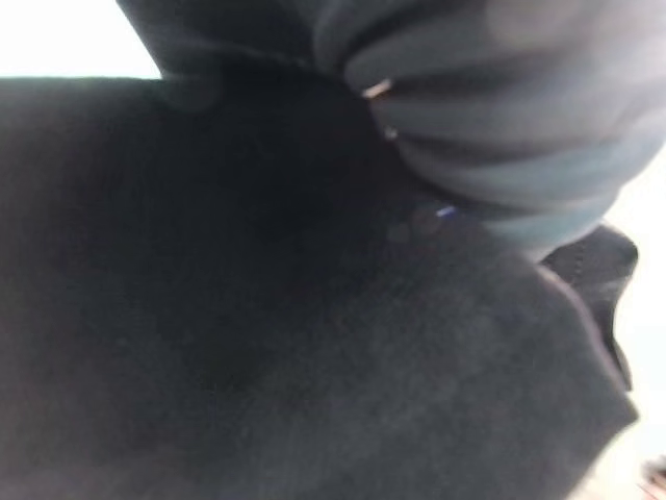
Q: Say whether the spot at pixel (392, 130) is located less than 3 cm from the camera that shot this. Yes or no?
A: No.
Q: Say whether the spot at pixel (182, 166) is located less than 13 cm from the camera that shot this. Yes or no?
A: Yes.
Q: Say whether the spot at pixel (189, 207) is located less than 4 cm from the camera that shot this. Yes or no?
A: No.
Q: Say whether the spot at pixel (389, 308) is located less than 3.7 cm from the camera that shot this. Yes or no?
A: No.
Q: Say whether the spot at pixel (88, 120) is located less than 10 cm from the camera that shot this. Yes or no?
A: Yes.
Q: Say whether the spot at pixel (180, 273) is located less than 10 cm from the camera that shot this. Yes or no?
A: Yes.
